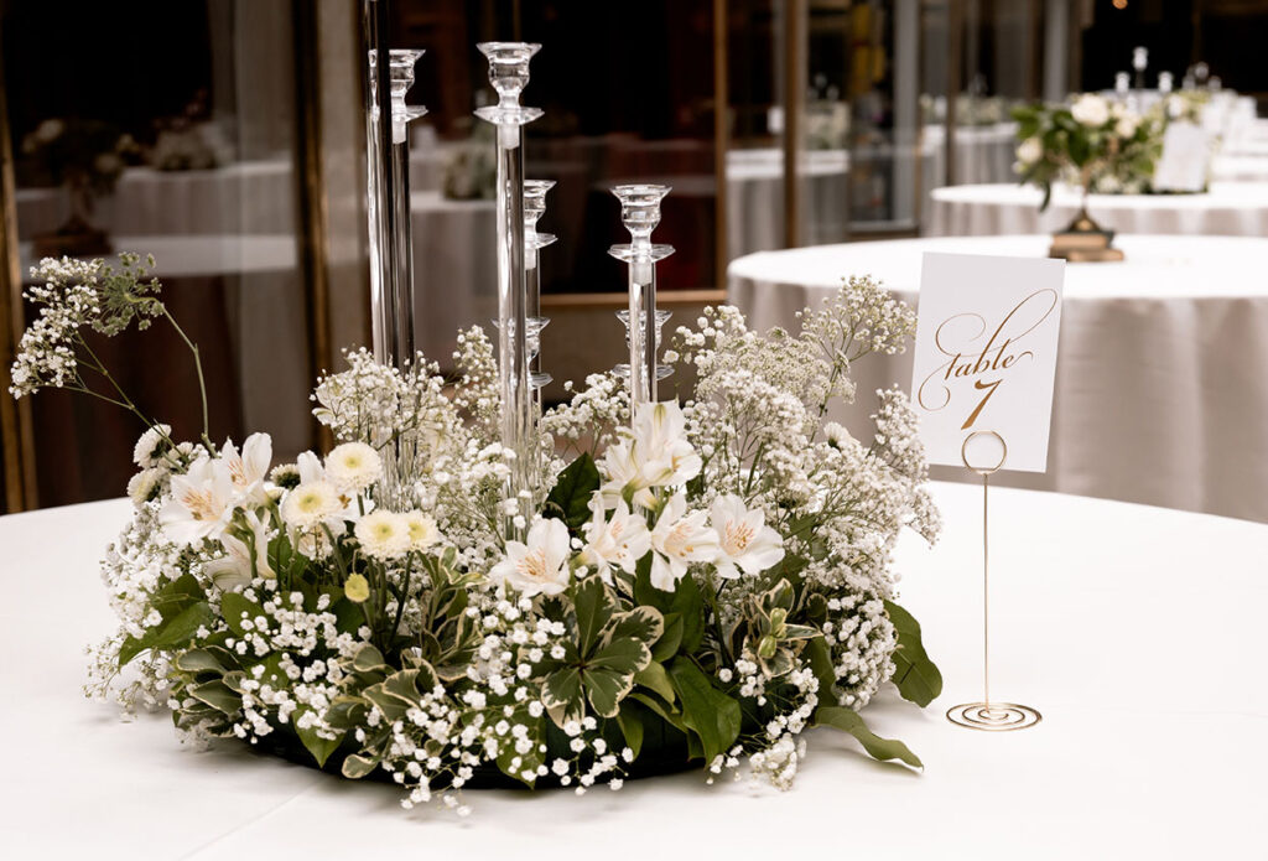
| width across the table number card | 0.10 meters. |
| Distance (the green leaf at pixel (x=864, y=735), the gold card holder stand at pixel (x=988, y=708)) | 0.14 meters. |
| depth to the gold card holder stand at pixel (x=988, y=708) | 1.70 meters. |
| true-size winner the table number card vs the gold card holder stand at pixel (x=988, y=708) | The gold card holder stand. |
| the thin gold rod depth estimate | 1.75 meters. |
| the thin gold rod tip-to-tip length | 0.17 meters. |
